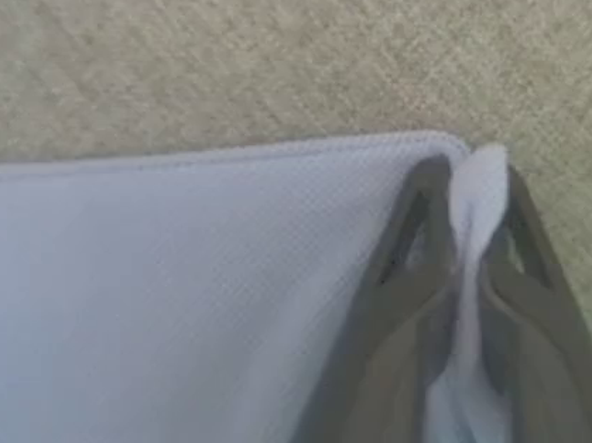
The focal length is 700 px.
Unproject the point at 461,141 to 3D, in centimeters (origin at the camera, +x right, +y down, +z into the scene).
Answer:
(2.4, -1.1, 9.7)

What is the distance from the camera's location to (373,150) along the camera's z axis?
98 mm

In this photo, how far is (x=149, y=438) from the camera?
0.348ft

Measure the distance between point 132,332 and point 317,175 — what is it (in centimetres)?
3.3

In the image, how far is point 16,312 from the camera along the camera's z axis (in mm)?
107

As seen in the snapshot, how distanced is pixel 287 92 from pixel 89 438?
0.179 ft

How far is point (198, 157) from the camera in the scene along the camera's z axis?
0.334 ft

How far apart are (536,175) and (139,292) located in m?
0.06

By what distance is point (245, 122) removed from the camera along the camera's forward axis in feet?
0.33

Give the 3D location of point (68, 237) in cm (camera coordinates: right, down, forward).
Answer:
(-3.0, 0.2, 10.4)

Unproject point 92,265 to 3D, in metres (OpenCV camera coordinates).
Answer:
(-0.027, 0.006, 0.104)

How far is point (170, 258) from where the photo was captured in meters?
0.10

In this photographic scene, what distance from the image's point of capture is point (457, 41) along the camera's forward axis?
0.10 meters

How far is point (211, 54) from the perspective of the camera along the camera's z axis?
0.10 metres

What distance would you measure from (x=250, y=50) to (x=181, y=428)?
5.3cm

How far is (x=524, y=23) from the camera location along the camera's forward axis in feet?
0.31
